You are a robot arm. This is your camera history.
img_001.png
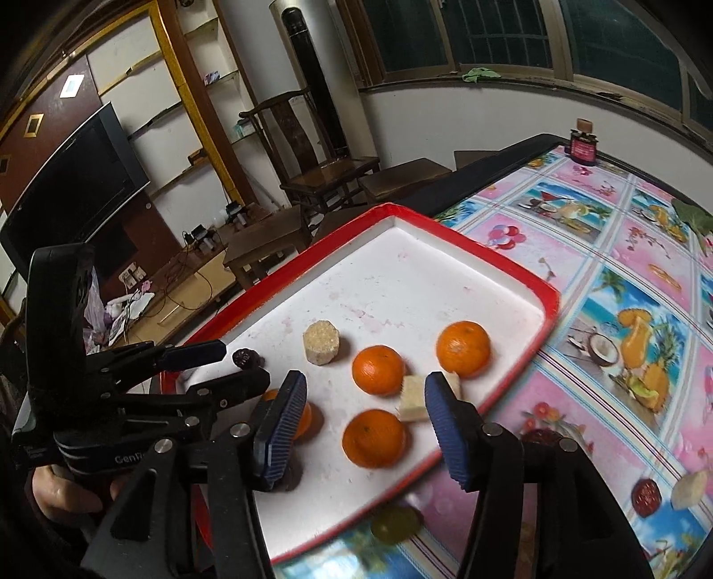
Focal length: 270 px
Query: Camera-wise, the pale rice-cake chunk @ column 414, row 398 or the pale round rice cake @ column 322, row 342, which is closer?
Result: the pale rice-cake chunk
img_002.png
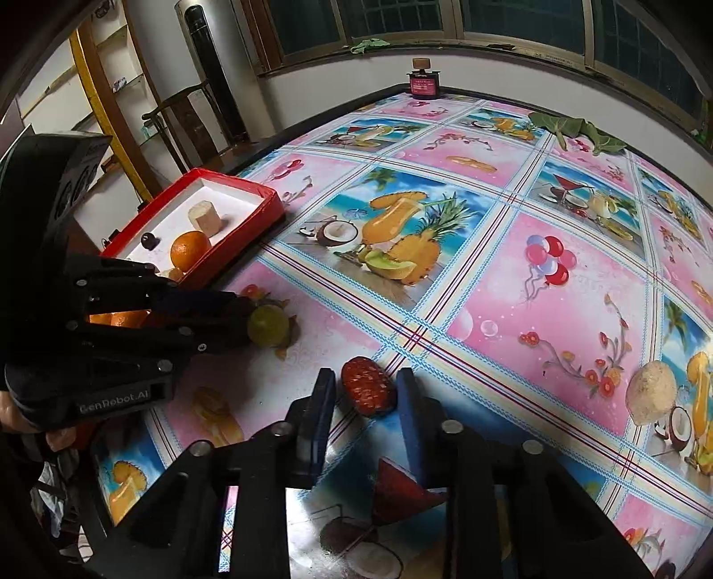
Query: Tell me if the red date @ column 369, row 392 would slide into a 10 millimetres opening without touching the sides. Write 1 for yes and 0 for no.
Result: 0
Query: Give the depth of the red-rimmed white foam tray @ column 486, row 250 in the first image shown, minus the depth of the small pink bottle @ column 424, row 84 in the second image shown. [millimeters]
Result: -175 millimetres
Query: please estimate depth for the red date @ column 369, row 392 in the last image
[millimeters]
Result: about 113 millimetres
